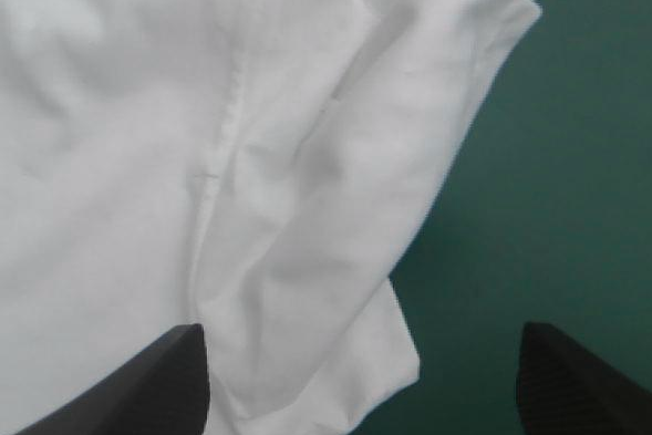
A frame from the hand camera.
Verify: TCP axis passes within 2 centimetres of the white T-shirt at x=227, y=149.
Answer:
no
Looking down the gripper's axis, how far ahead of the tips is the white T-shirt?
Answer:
10.6 centimetres
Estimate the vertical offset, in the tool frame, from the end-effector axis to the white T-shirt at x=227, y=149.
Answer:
2.3 centimetres up
